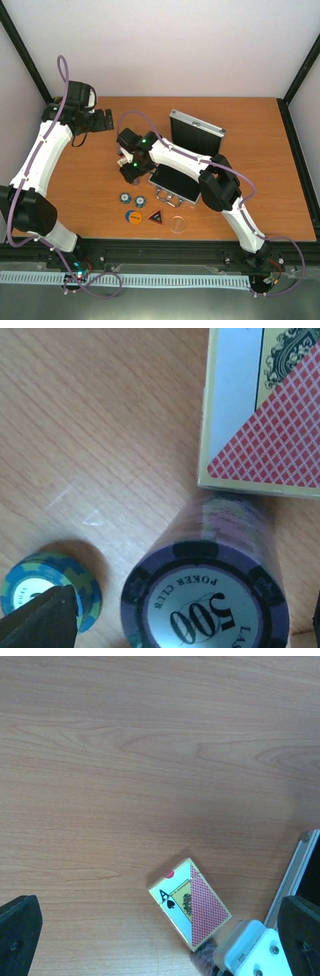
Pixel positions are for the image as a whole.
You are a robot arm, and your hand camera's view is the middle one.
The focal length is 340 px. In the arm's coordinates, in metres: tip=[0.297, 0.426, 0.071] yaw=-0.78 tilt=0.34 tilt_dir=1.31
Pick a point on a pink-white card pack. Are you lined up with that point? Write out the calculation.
Pink-white card pack: at (309, 386)
Spot straight below the gripper: (195, 603)
Error right in the picture ~ 0.031 m
Error up in the picture ~ 0.062 m
Picture right, in the arm's axes = (cos(yaw), sin(yaw)) = (cos(-0.78), sin(-0.78)) = (0.711, -0.703)
Picture up, in the arm's axes = (-sin(yaw), cos(yaw)) = (0.703, 0.711)
Move = error right * picture right + error up * picture up = 0.031 * (0.711, -0.703) + 0.062 * (0.703, 0.711) = (0.066, 0.022) m
Goal = tip + move = (0.297, 0.426) + (0.066, 0.022) = (0.363, 0.448) m
Distance to move = sqrt(0.066**2 + 0.022**2) = 0.070 m
Lined up (within 0.02 m)? 0.070 >= 0.02, so no
